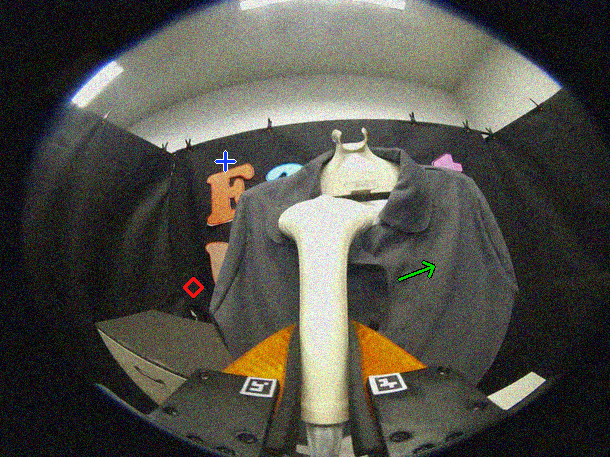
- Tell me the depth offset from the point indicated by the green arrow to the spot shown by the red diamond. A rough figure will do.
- approx. 84 centimetres
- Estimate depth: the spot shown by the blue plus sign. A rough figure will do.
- approx. 111 centimetres
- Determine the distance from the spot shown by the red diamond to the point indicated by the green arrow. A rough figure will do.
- approx. 124 centimetres
